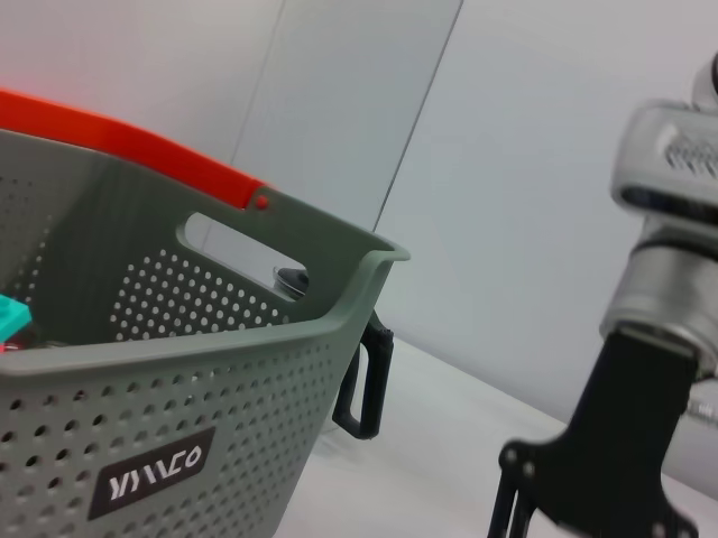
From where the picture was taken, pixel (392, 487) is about 533 mm away.
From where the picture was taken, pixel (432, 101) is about 916 mm away.
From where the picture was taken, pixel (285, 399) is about 324 mm away.
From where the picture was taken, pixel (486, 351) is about 923 mm away.
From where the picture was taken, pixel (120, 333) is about 490 mm away.
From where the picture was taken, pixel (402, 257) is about 362 mm away.
